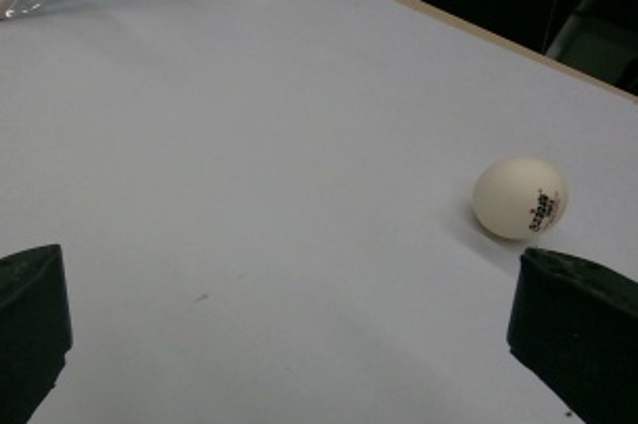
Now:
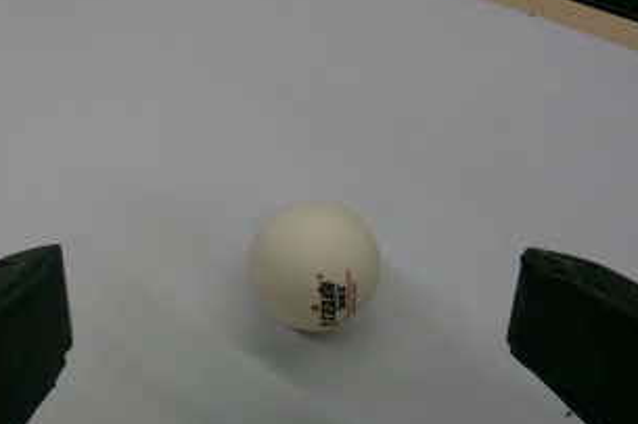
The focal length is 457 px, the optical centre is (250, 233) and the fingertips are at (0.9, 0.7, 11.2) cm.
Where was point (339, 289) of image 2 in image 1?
[550, 201]
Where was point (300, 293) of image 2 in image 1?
[522, 201]
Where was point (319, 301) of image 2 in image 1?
[536, 206]
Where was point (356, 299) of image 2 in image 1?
[556, 212]
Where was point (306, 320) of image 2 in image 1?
[515, 226]
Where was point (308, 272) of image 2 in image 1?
[530, 189]
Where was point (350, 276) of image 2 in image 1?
[557, 195]
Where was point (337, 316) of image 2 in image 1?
[543, 221]
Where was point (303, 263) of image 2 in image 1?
[525, 186]
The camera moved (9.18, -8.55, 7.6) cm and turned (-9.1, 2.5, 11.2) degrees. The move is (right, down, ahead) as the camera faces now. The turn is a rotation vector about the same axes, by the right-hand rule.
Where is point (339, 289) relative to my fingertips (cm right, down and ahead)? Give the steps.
Match in image 1: (550, 201)
Lens distortion: small
Without the rotation = (550, 201) rotated by (9.1, -2.5, -11.2) degrees = (513, 72)
Parallax in y = 72 - 289 = -217 px
Pixels from centre = 72 - 233 = -161 px
Depth = (focal length * move down - pixels from centre * move ahead) / parallax = (457 * (-8.55) - (-161) * 7.6) / (-217) = (-3907.35 - (-1223.6)) / (-217) = -2683.75 / (-217) = 12.4 cm
Right of the camera = (x - centre x) * depth / focal length = (339 - 250) * 12.4 / 457 = 2.4 cm
Down from the camera = (y - centre y) * depth / focal length = (289 - 233) * 12.4 / 457 = 1.5 cm
From the fingertips = (right, down, depth) - fingertips = (2.4, 1.5, 12.4) - (0.9, 0.7, 11.2) = (1.5, 0.8, 1.2) cm
Would closing now pinch that exact spot? maybe
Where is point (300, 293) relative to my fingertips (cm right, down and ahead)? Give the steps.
Match in image 1: (522, 201)
Lens distortion: small
Without the rotation = (522, 201) rotated by (9.1, -2.5, -11.2) degrees = (486, 77)
Parallax in y = 77 - 293 = -216 px
Pixels from centre = 77 - 233 = -156 px
Depth = (focal length * move down - pixels from centre * move ahead) / parallax = (457 * (-8.55) - (-156) * 7.6) / (-216) = (-3907.35 - (-1185.6)) / (-216) = -2721.75 / (-216) = 12.6 cm
Right of the camera = (x - centre x) * depth / focal length = (300 - 250) * 12.6 / 457 = 1.4 cm
Down from the camera = (y - centre y) * depth / focal length = (293 - 233) * 12.6 / 457 = 1.7 cm
From the fingertips = (right, down, depth) - fingertips = (1.4, 1.7, 12.6) - (0.9, 0.7, 11.2) = (0.5, 1.0, 1.4) cm
Would closing now pinch that exact spot? maybe
